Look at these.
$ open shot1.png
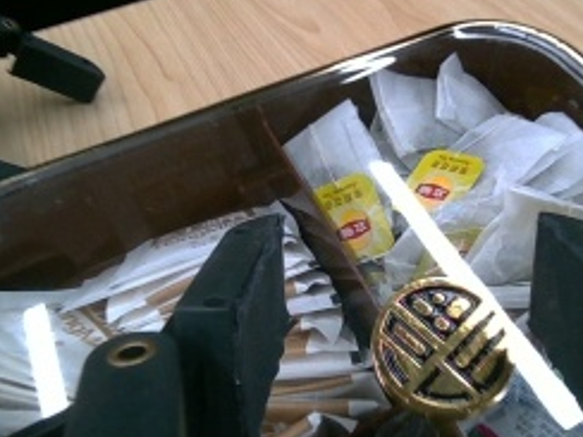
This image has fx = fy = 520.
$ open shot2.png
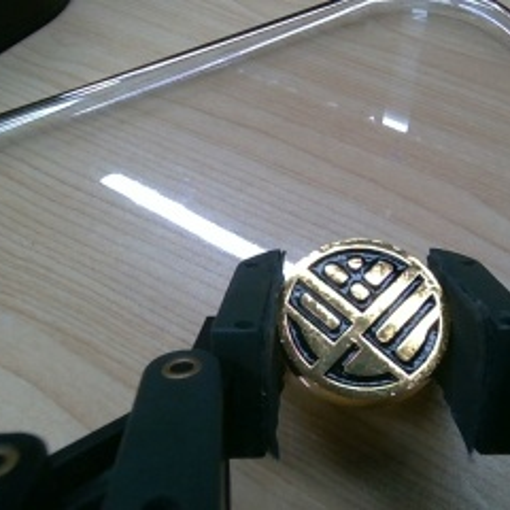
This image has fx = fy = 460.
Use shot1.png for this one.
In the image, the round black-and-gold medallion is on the right.
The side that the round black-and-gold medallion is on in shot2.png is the right.
